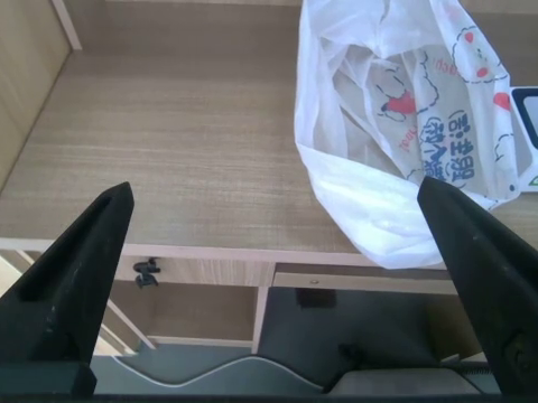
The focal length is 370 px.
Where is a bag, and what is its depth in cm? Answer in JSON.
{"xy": [408, 123], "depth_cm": 49.0}
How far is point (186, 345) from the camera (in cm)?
101.8
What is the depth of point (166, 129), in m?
0.483
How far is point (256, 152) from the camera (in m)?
0.464
